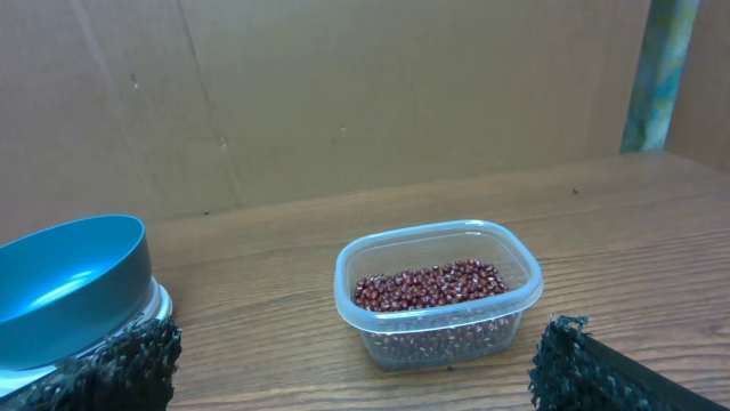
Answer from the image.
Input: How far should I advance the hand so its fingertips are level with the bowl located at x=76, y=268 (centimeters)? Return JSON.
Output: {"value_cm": 26.0}
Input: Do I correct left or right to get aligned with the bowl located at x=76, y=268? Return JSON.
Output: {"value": "left"}
